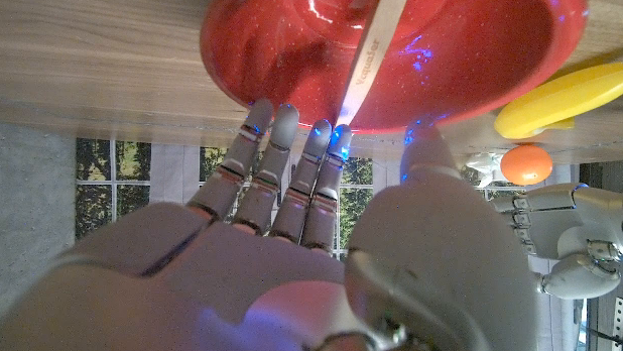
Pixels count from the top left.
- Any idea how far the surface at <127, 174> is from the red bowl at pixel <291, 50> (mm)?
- Somewhere around 810 millimetres.
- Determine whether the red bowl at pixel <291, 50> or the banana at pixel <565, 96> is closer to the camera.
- Going with the red bowl.
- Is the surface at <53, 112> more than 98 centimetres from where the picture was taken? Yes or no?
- no
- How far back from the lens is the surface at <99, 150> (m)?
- Around 0.728 metres.
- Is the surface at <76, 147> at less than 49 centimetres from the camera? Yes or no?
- no
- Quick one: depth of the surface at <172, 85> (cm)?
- Maybe 27.5 centimetres.
